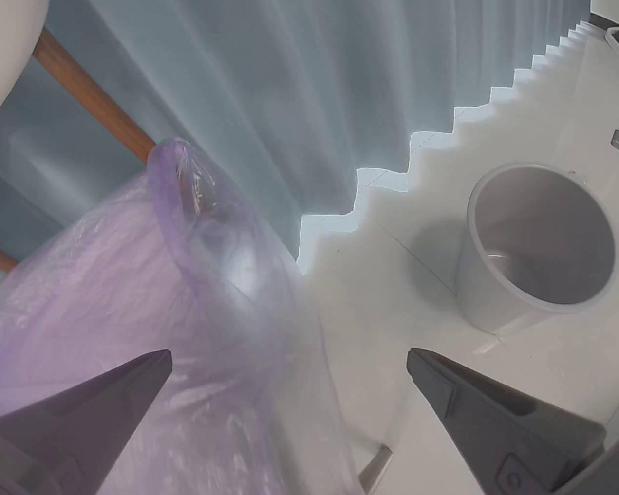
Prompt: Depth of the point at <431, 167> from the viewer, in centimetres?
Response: Looks like 68.2 cm.

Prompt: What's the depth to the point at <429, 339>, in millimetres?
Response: Looks like 470 mm.

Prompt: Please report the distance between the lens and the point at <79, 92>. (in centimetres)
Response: Approximately 16.1 cm.

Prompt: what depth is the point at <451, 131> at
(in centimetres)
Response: The camera is 66.8 cm from the point at <451, 131>.

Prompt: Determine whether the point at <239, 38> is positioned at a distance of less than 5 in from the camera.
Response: no

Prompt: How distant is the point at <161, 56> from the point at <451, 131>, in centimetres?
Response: The distance is about 76.0 cm.

